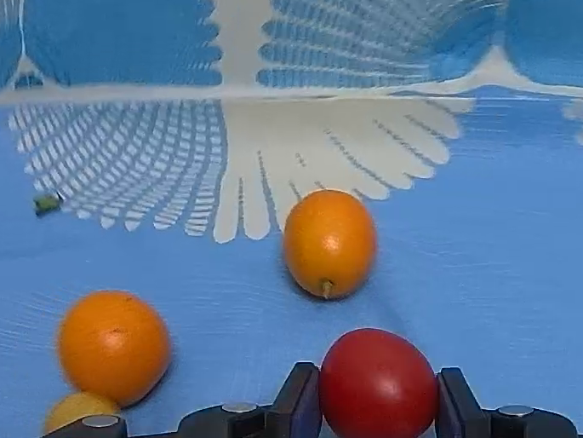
Input: Which is at less depth: the red tomato or the glossy orange citrus at <113, 341>?
Output: red tomato
Input: will need to grip the red tomato, how wide is it
Give it in centimetres. Roughly is fine. Leave out the unit.
Output: 3
